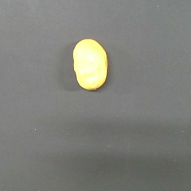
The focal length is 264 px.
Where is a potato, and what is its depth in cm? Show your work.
Location: (90, 64)
Edges: (90, 39), (90, 89)
Span in pixels = 89 − 39 = 50 px
Actual span ≈ 9.3 cm
Distance from the camera = focal length × actual span ÷ span in pixels = 264 × 9.3 ÷ 50 = 49.1 cm
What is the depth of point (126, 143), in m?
0.564
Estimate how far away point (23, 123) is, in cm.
56.0
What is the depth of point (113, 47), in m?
0.518
